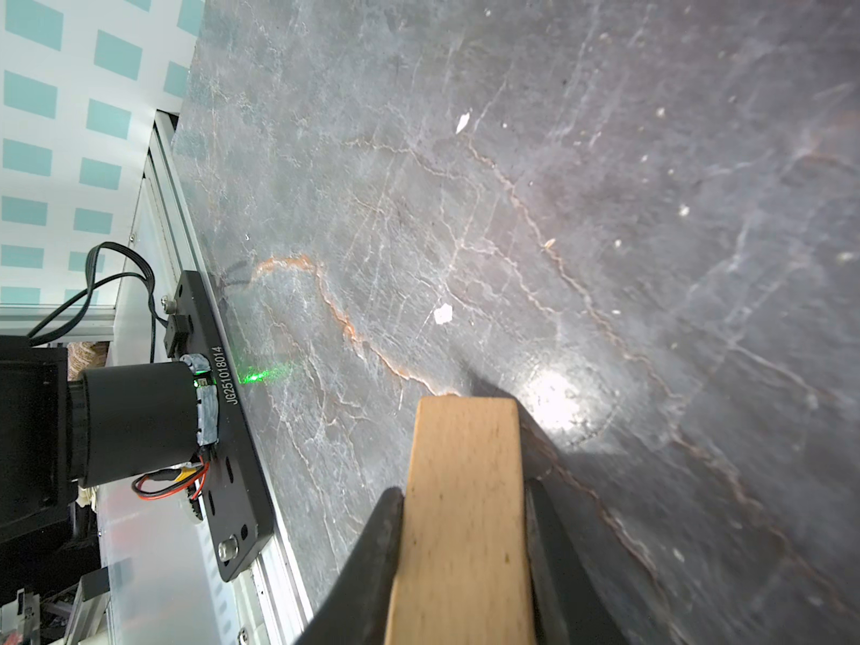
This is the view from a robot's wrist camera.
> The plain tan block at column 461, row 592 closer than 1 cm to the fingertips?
No.
